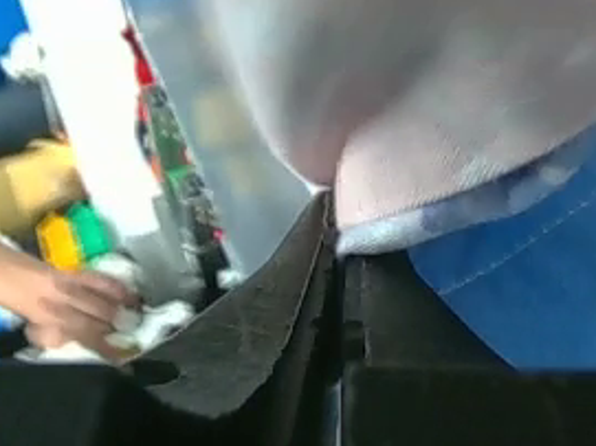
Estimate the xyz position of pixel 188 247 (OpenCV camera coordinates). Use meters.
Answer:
(-0.137, 0.028, 1.124)

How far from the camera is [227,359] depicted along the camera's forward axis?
83 millimetres

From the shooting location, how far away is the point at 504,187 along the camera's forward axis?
0.13m

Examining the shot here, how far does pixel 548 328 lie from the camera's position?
159mm

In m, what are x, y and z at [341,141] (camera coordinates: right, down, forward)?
(0.008, -0.014, 0.146)

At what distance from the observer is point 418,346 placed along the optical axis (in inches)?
3.32

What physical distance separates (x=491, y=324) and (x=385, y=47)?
0.169ft

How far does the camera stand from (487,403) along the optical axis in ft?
0.11

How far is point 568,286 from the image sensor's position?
160mm

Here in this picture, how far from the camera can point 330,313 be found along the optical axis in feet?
0.33

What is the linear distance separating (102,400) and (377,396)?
1.1 cm

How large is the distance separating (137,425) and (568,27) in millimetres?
108

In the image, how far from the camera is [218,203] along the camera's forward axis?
35.32 inches

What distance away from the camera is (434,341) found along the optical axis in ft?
0.28

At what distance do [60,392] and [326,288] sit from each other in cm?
7.0

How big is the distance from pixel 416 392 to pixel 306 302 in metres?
0.06

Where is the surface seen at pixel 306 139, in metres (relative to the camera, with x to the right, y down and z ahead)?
(0.002, -0.014, 0.148)

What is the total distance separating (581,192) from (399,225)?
0.05 m
